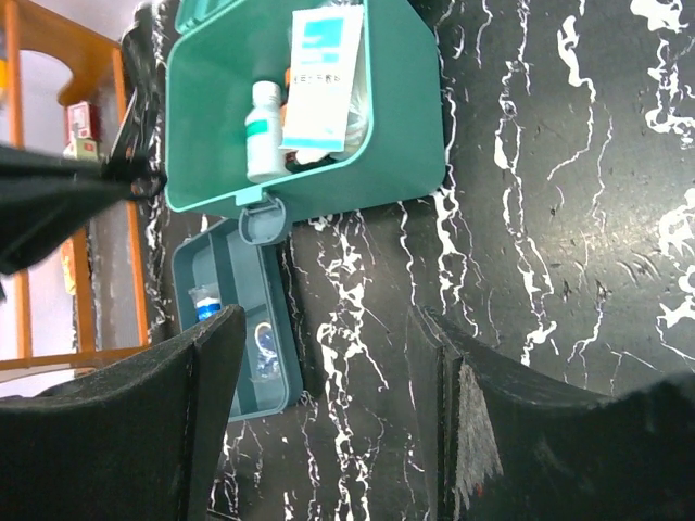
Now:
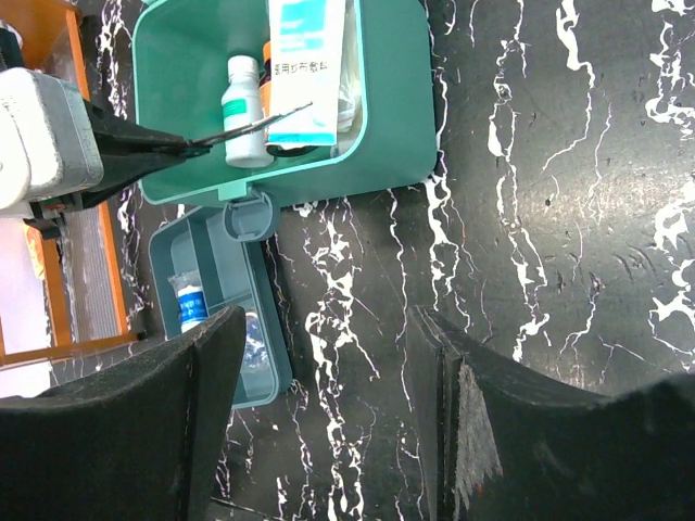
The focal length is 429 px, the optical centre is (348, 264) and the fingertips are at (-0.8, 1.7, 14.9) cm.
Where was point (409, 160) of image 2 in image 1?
[418, 171]
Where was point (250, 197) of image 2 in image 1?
[265, 202]
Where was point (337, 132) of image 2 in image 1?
[345, 141]
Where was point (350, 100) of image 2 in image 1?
[360, 113]
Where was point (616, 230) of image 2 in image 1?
[620, 237]
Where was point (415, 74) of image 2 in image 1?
[424, 92]
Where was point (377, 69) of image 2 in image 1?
[384, 80]
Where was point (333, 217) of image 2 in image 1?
[347, 230]
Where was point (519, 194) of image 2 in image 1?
[525, 204]
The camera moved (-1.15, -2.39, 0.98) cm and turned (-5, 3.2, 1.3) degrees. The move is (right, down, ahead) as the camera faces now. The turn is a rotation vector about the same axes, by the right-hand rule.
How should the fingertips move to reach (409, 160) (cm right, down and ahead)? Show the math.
Same point in image 1: (418, 171)
Lens distortion: small
With the camera's turn undone = (418, 171) rotated by (5, -3.2, -1.3) degrees = (392, 130)
Shift in y = 130 - 160 = -30 px
Pixels from centre = 130 - 264 = -134 px
Depth = (focal length * move down - pixels from centre * move ahead) / shift = (429 * (-2.39) - (-134) * 0.98) / (-30) = (-1025.31 - (-131.32)) / (-30) = -893.99 / (-30) = 29.8 cm
Right of the camera = (x - centre x) * depth / focal length = (409 - 348) * 29.8 / 429 = 4.2 cm
Down from the camera = (y - centre y) * depth / focal length = (160 - 264) * 29.8 / 429 = -7.2 cm
From the fingertips = (right, down, depth) - fingertips = (4.2, -7.2, 29.8) - (-0.8, 1.7, 14.9) = (5.0, -8.9, 14.9) cm
Would the fingertips close on that exact spot? no
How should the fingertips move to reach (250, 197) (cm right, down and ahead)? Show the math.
Same point in image 1: (265, 202)
Lens distortion: small
With the camera's turn undone = (265, 202) rotated by (5, -3.2, -1.3) degrees = (236, 164)
Shift in y = 164 - 197 = -33 px
Pixels from centre = 164 - 264 = -100 px
Depth = (focal length * move down - pixels from centre * move ahead) / shift = (429 * (-2.39) - (-100) * 0.98) / (-33) = (-1025.31 - (-98)) / (-33) = -927.31 / (-33) = 28.1 cm
Right of the camera = (x - centre x) * depth / focal length = (250 - 348) * 28.1 / 429 = -6.4 cm
Down from the camera = (y - centre y) * depth / focal length = (197 - 264) * 28.1 / 429 = -4.4 cm
From the fingertips = (right, down, depth) - fingertips = (-6.4, -4.4, 28.1) - (-0.8, 1.7, 14.9) = (-5.6, -6.1, 13.2) cm
Would the fingertips close on that exact spot? no
